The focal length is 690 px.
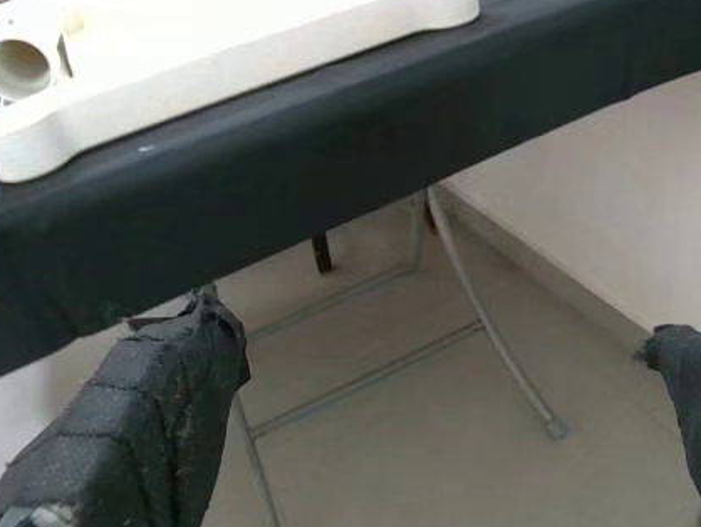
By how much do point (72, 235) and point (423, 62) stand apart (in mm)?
278

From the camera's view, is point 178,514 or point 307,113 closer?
point 178,514

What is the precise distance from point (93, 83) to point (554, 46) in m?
0.352

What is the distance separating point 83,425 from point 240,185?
43.4 cm

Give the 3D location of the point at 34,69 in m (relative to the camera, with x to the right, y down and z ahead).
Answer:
(-0.238, -0.147, 0.534)

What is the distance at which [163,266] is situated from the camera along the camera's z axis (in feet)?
1.666

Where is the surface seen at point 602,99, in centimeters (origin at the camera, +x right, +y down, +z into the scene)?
(21.6, -14.0, 56.4)

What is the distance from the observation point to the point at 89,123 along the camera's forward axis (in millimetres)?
505

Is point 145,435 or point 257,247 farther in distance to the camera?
point 257,247

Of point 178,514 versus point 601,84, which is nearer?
point 178,514

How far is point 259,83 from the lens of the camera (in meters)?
0.536

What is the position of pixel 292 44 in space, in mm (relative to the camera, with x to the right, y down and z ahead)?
(-45, -171, 532)

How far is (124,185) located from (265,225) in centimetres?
10.1

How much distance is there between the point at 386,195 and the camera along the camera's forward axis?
53.6 cm

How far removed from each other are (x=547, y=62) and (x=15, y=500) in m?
0.537

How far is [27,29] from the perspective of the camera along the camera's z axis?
1.731ft

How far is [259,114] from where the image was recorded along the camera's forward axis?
0.494 metres

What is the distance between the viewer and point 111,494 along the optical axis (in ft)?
0.225

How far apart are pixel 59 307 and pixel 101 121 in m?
0.136

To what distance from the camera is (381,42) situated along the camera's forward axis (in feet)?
1.819

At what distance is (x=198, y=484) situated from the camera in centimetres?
8.8
